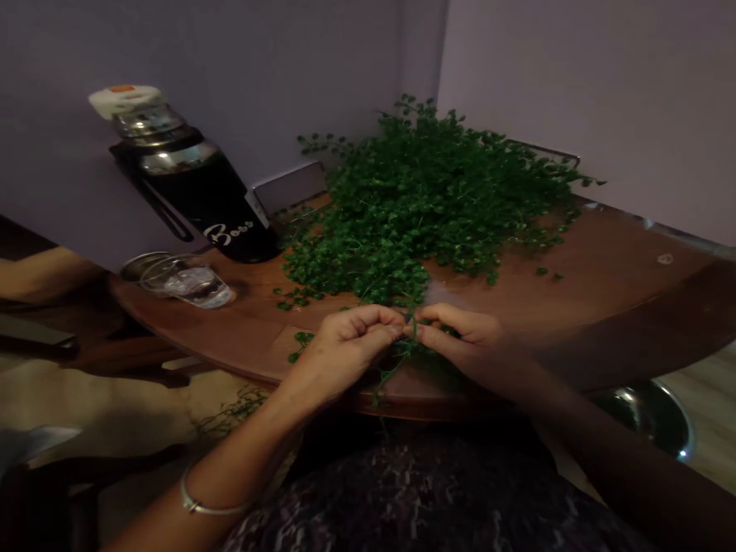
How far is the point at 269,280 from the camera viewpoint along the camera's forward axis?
38.7cm

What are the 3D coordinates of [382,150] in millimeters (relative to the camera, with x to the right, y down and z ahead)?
(22, -249, 400)

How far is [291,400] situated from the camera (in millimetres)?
169

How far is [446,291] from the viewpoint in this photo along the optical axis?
1.109 ft

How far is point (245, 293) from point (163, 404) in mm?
1134

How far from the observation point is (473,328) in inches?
7.51

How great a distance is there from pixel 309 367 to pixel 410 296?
0.16 metres

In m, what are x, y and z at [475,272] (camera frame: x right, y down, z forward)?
(0.152, -0.005, 0.358)

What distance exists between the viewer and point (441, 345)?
197mm

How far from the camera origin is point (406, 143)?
400 mm

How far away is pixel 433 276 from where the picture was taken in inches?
14.29

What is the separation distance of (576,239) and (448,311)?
0.33 meters

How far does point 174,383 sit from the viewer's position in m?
1.05

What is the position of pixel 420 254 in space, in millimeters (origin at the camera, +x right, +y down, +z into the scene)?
(75, -39, 369)

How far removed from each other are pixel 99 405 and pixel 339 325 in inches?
57.88

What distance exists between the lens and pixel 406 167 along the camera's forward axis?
1.149ft

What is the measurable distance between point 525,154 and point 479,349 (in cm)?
43.9
